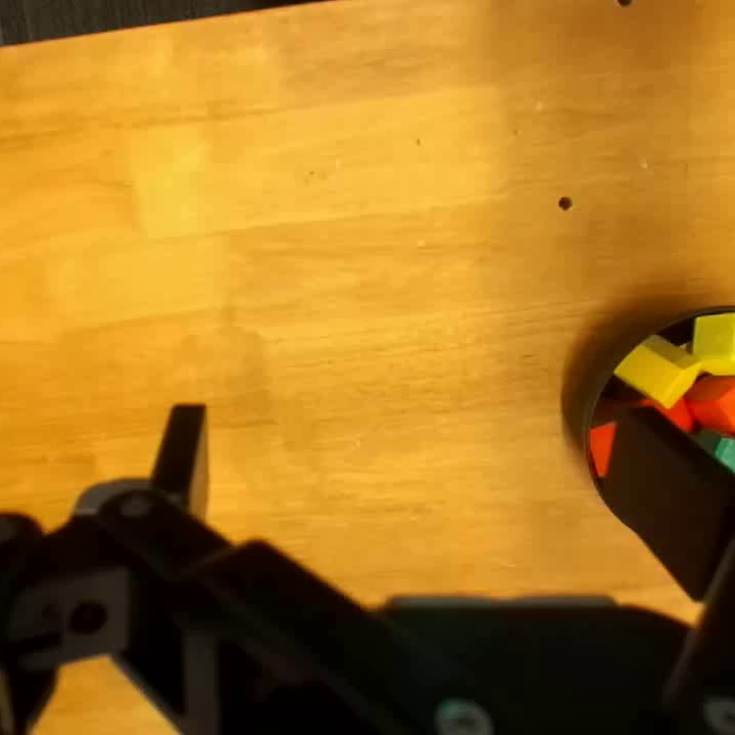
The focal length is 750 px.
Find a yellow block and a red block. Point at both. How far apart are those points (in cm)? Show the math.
Yellow block: at (657, 369), depth ~ 52.4 cm
Red block: at (721, 404), depth ~ 51.7 cm
Difference in the image plane ~ 4.7 cm
Depth difference = 52.4 - 51.7 = 0.7 cm
Distance = sqrt(difference in the image plane**2 + depth difference**2) = sqrt(4.7**2 + 0.7**2) = 4.8 cm
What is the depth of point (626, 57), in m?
0.50
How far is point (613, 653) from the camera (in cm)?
8.7
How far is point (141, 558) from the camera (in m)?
0.10
